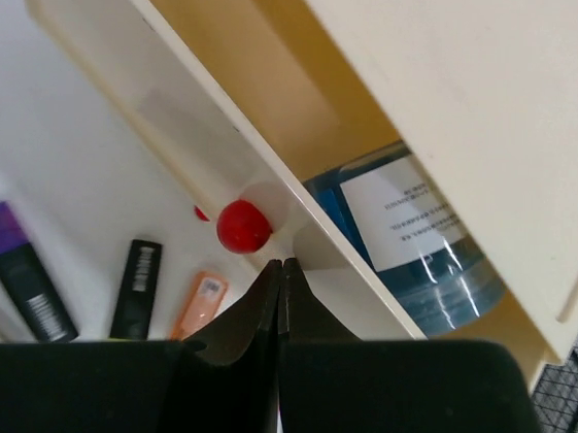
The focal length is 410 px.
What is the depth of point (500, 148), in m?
0.151
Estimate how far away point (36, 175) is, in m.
0.287
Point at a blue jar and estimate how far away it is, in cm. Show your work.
Pixel: (380, 198)
Edge pixels: (352, 161), (475, 319)
Span in the image = sqrt((475 - 352)^2 + (319 - 161)^2) = 200 px
Physical span ≈ 7.0 cm
Distance = focal length * physical span / span in the image = 410 * 7.0 / 200 = 14.3 cm
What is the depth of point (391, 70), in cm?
13.1
